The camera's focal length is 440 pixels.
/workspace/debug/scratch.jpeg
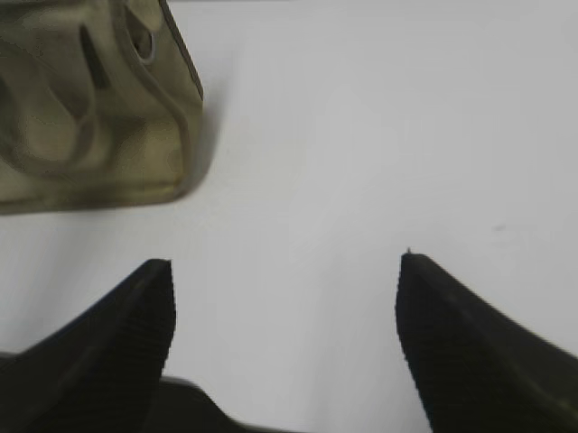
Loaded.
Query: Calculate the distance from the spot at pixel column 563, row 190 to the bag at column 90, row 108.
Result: 41.9 cm.
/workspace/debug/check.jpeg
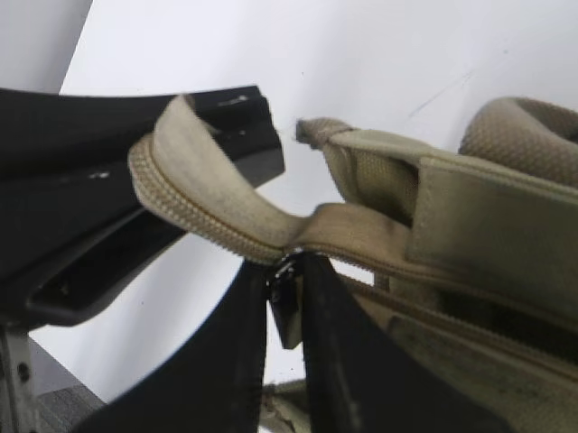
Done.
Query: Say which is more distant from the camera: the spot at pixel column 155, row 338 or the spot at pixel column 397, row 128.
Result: The spot at pixel column 155, row 338.
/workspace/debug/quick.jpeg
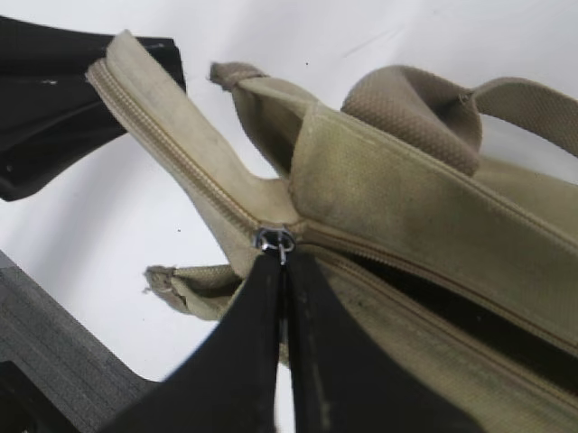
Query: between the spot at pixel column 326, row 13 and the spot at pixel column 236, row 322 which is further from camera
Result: The spot at pixel column 326, row 13.
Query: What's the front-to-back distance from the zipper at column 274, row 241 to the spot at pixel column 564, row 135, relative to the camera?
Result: 16.2 cm.
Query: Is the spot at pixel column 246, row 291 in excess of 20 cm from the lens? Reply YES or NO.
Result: NO.
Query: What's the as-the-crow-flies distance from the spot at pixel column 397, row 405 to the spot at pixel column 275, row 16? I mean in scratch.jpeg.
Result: 52.6 cm.
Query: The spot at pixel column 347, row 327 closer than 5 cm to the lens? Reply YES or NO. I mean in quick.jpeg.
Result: NO.
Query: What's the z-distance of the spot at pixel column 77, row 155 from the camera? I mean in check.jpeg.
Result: 11.1 cm.
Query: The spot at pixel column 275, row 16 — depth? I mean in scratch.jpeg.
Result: 63.3 cm.
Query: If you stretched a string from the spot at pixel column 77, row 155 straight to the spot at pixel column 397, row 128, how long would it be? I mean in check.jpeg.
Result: 24.9 cm.
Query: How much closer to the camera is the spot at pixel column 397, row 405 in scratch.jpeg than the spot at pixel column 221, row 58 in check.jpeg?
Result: 9.4 cm.
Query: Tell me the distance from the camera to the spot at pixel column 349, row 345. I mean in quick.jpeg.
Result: 7.7 cm.
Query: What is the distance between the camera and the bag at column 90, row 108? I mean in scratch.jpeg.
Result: 39.0 cm.
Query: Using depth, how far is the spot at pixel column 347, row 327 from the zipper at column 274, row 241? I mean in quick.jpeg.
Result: 4.0 cm.
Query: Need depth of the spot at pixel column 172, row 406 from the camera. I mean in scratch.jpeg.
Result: 32.9 cm.
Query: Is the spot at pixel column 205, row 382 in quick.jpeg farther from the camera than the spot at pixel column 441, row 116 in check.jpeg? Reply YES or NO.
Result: NO.
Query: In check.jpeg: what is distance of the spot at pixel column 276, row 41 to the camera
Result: 37.5 cm.
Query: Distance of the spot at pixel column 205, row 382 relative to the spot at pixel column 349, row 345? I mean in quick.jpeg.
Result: 2.5 cm.
